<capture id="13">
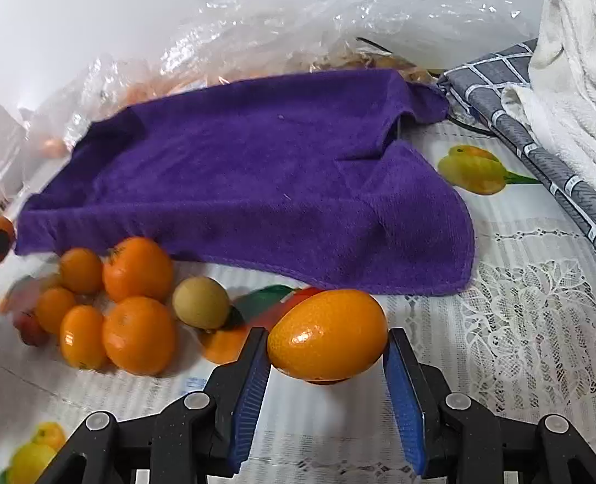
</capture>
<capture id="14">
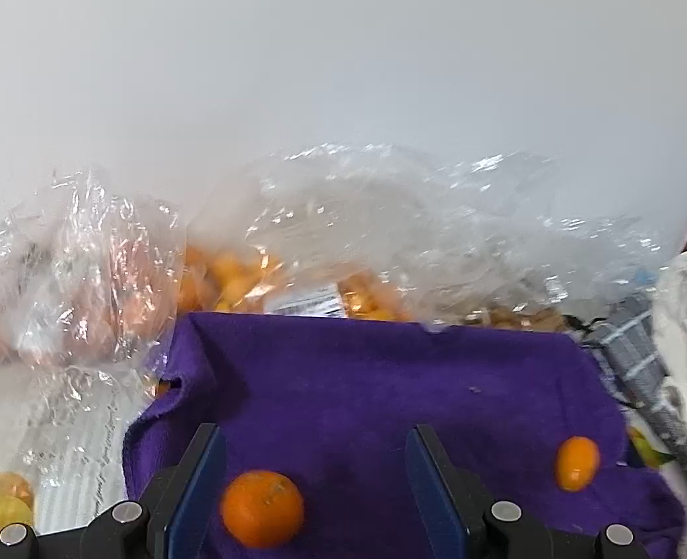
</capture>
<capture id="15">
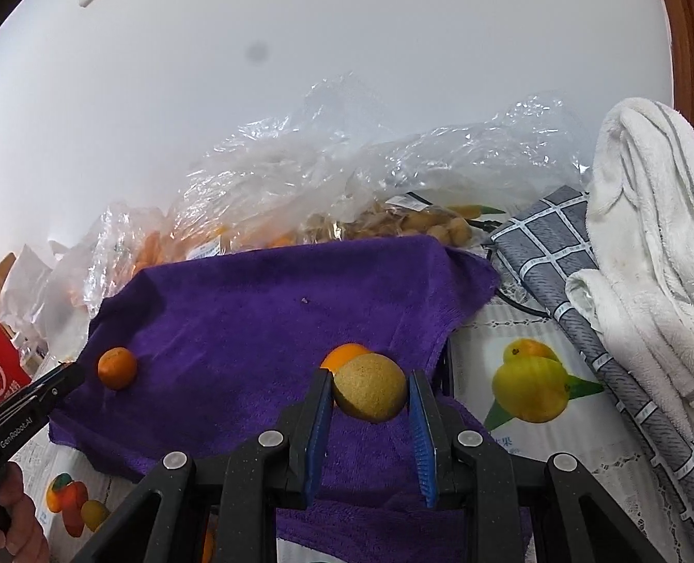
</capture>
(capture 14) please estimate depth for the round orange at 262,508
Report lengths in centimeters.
Around 16.4 cm

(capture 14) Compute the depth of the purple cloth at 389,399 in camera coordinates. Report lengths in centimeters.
Around 27.3 cm

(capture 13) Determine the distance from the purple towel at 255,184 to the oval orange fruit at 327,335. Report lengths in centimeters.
Around 16.0 cm

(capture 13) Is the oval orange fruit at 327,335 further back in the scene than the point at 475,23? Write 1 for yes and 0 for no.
0

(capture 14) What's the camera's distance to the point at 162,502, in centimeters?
Around 7.0 cm

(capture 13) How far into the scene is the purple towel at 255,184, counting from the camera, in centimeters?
Around 23.7 cm

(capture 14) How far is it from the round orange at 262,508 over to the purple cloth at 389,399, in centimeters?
Around 13.2 cm

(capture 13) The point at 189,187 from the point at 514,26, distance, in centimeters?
Around 34.4 cm

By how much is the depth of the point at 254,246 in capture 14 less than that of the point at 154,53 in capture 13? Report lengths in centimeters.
14.5 cm

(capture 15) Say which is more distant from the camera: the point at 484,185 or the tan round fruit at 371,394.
The point at 484,185

